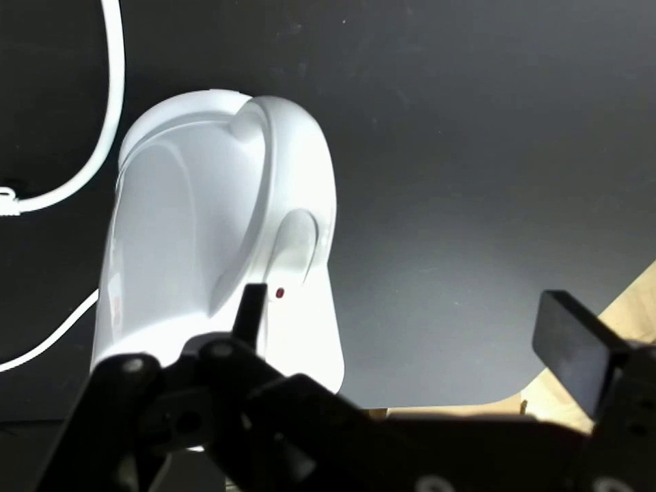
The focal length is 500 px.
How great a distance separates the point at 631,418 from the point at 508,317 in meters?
0.512

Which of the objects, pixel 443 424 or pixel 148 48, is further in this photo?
pixel 148 48

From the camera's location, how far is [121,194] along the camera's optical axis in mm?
295

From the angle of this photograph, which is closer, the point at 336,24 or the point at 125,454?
the point at 125,454

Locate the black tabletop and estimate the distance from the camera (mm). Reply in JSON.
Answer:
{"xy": [486, 137], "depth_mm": 383}

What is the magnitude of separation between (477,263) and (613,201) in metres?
0.129

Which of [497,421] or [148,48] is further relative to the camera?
[148,48]

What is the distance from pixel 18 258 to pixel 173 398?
0.353 meters

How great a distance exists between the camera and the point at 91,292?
0.429 metres

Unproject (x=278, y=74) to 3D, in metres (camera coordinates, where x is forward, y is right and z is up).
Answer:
(0.318, -0.032, 0.109)

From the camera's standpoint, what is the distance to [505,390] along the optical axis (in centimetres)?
71.4

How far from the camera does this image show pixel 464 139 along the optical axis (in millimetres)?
381

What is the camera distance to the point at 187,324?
0.207 metres

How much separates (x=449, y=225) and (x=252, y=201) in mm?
245

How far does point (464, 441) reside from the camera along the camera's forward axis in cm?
9.1

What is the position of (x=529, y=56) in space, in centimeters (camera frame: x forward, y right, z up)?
(34.0, 13.4, 12.7)

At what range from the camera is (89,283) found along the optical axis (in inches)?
16.59

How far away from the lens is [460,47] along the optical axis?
326mm
